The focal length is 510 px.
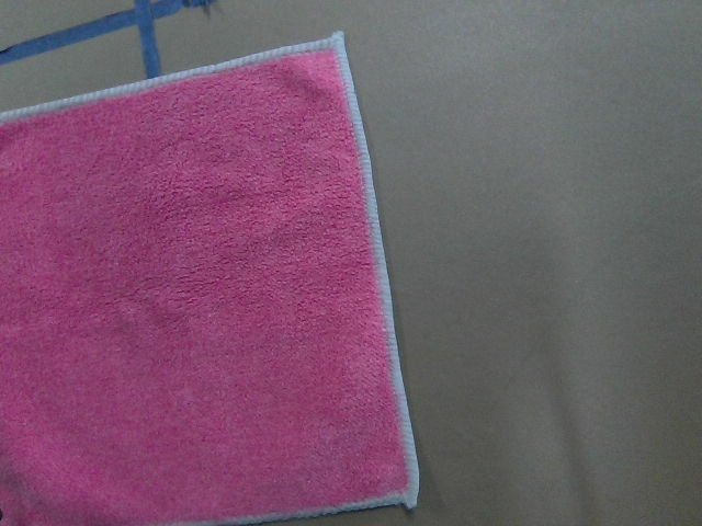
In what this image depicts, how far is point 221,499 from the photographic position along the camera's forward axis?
26.0cm

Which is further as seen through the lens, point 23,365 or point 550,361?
point 23,365

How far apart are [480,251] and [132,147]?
0.201m

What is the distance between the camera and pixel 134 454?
0.270m

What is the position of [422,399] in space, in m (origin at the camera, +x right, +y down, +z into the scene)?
(0.035, 0.068, 0.251)

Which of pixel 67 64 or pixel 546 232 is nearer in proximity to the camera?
pixel 546 232

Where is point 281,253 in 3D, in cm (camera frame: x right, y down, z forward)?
(-3.7, -0.4, 26.6)

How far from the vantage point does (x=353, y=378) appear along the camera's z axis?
25.3cm

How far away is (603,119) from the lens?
0.817ft

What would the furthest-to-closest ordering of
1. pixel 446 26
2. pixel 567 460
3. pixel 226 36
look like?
pixel 226 36
pixel 446 26
pixel 567 460

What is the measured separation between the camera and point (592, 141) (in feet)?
0.817

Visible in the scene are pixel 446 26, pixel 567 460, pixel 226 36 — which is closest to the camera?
pixel 567 460

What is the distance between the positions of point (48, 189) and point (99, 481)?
0.166m

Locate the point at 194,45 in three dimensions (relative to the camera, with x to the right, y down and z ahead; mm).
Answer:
(-90, -123, 288)

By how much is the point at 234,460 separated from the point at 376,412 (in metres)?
0.078

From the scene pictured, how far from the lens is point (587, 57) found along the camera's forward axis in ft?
0.828

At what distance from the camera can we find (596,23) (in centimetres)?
25.3

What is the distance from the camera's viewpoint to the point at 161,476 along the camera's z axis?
0.874ft

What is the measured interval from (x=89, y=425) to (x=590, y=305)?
0.878 ft

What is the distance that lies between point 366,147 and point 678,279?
6.43 inches

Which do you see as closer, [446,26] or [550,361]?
[550,361]

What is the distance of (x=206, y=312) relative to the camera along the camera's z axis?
27.0cm

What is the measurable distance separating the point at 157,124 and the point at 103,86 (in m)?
0.044
